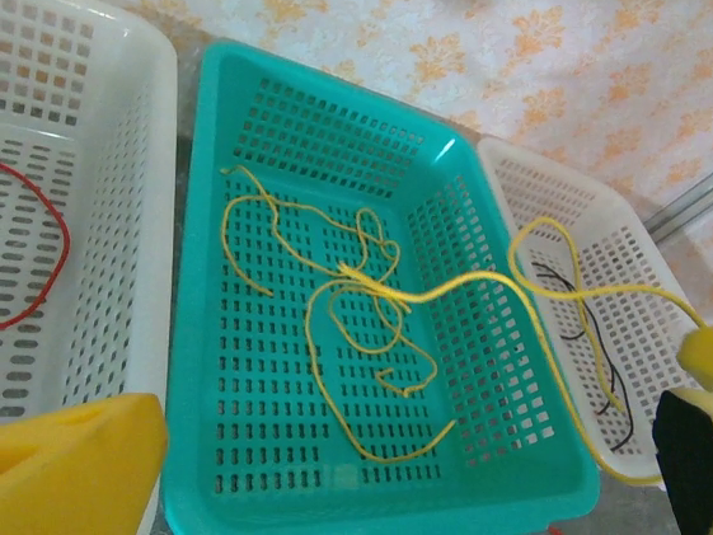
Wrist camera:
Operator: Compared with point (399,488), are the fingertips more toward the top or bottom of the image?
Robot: top
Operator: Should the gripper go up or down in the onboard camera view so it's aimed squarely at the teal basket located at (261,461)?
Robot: down
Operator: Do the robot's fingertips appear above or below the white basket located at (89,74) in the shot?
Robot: below
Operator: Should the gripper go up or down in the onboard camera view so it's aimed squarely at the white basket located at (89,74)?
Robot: up
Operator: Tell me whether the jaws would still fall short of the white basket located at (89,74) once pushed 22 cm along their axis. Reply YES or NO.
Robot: YES
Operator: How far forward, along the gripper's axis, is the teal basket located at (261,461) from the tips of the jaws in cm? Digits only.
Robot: 14.9
